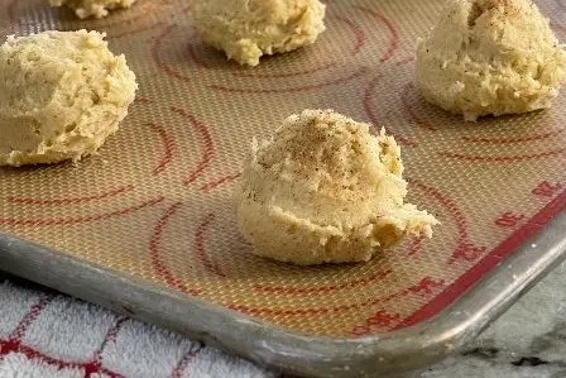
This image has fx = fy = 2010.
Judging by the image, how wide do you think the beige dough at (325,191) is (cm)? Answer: 5.2 cm
